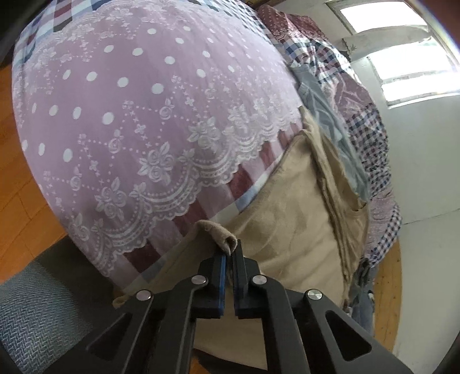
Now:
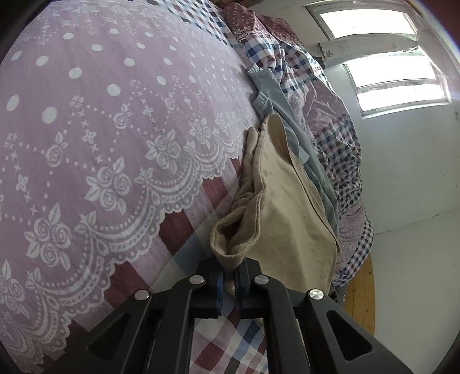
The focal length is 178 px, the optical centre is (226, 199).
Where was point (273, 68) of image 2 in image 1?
[308, 63]
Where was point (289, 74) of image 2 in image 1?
[320, 68]
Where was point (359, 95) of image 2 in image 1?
[384, 86]
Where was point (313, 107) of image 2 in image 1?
[343, 96]
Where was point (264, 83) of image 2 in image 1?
[303, 76]
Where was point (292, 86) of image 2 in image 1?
[324, 78]
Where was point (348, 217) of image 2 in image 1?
[378, 200]
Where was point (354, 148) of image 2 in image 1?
[381, 134]
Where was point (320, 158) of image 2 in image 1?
[352, 141]
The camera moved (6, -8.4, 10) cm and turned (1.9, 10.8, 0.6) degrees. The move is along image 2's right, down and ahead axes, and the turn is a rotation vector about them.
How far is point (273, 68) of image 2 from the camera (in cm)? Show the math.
In image 1: (308, 63)
Lens distortion: too large to triangulate
Depth ~ 42.7 cm
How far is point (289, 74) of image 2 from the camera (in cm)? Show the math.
In image 1: (320, 68)
Lens distortion: too large to triangulate
Depth ~ 47.9 cm
